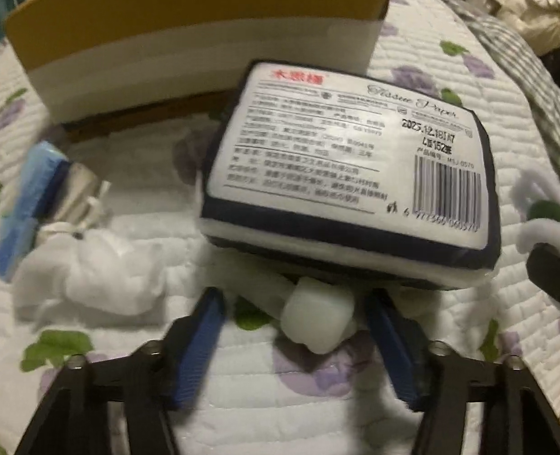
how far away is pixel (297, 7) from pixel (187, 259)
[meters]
0.133 m.

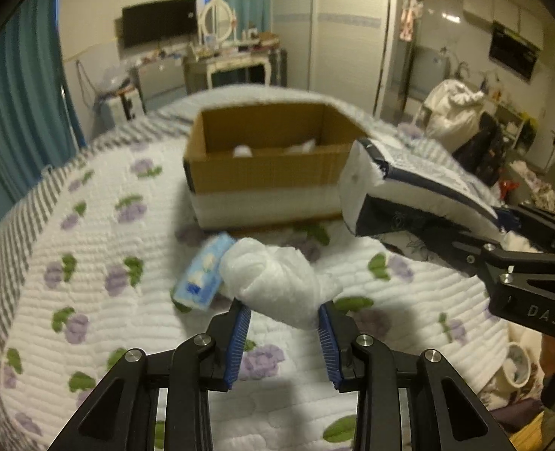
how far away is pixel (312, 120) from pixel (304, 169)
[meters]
0.200 m.

